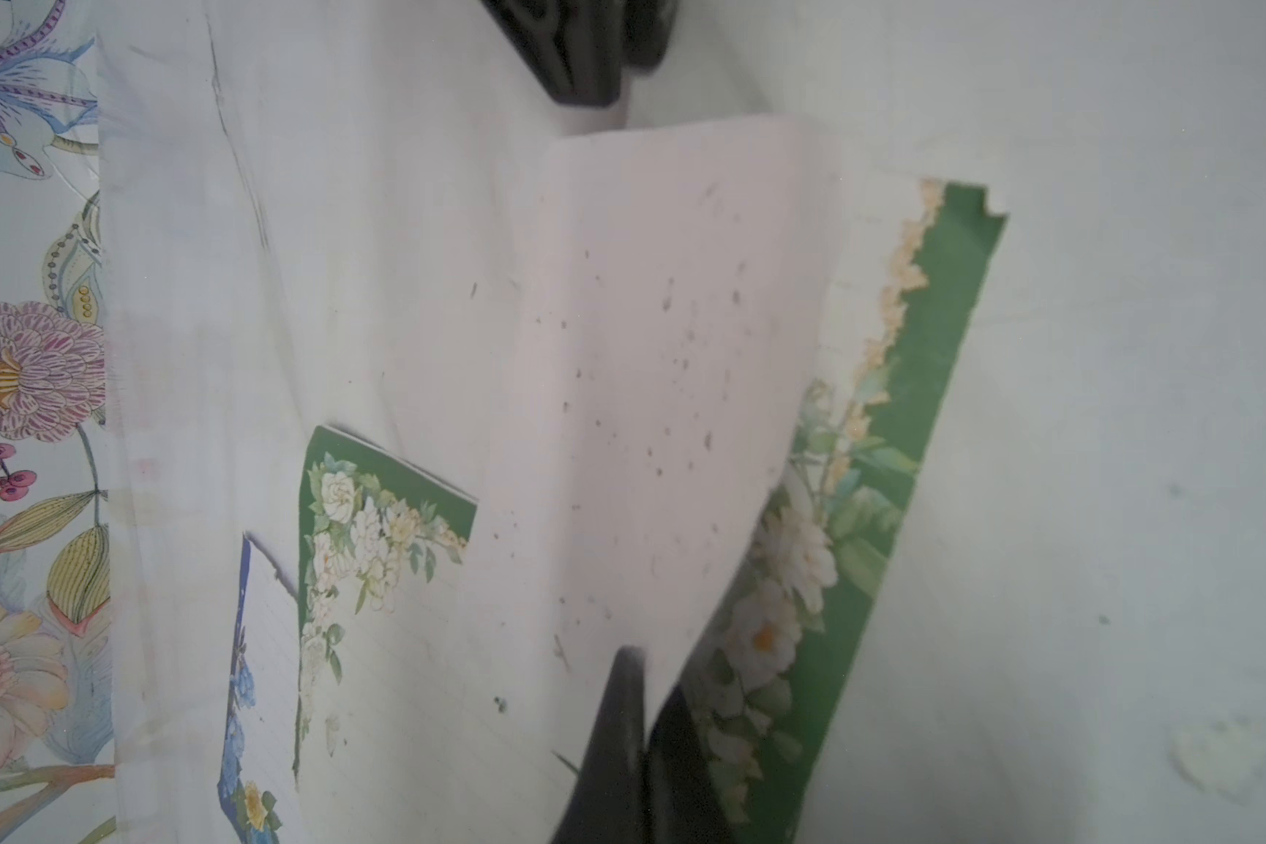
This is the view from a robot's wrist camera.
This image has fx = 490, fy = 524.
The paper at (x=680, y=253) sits 3.5 inches from the camera.
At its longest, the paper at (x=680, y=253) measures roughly 4.9 inches.
